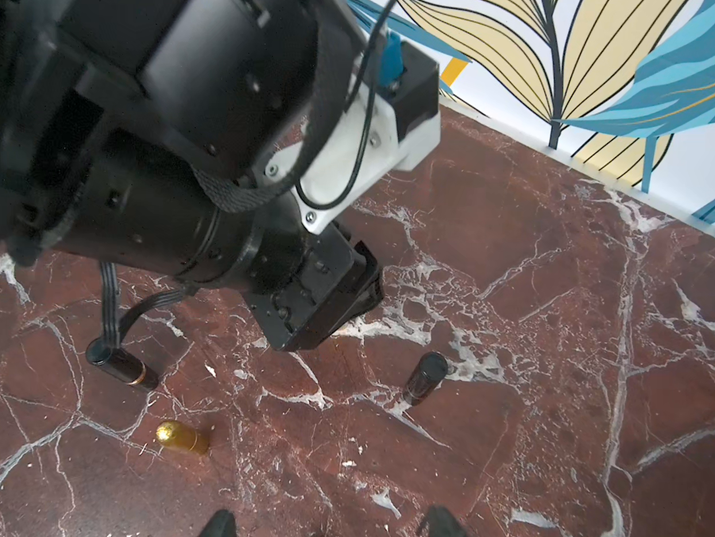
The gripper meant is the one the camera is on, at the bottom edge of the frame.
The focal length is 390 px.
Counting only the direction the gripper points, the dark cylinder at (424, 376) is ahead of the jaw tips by six inches.
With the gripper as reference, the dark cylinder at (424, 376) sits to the right.
